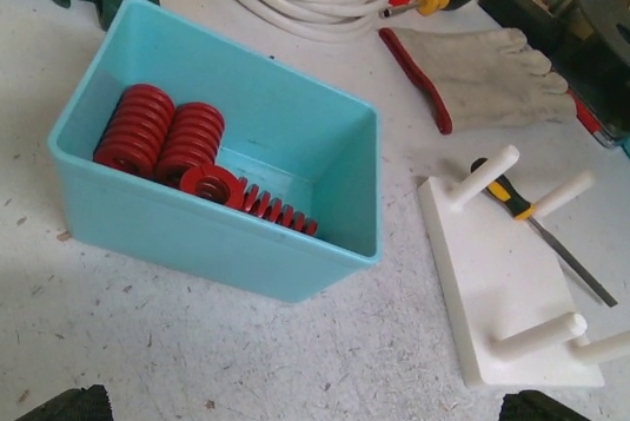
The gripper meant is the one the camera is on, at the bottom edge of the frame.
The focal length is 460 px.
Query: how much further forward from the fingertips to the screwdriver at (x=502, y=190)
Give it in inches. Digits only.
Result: 11.1
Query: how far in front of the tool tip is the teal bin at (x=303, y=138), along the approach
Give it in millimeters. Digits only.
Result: 211
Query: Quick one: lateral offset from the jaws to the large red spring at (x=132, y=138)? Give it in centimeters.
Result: left by 8.9
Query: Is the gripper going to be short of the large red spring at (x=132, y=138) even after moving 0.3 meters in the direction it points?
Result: No
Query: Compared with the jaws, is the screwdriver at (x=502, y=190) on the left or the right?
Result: right
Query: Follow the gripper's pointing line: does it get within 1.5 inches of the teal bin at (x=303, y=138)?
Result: Yes
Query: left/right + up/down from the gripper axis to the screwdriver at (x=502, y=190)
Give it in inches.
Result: right by 6.0, then down by 1.5
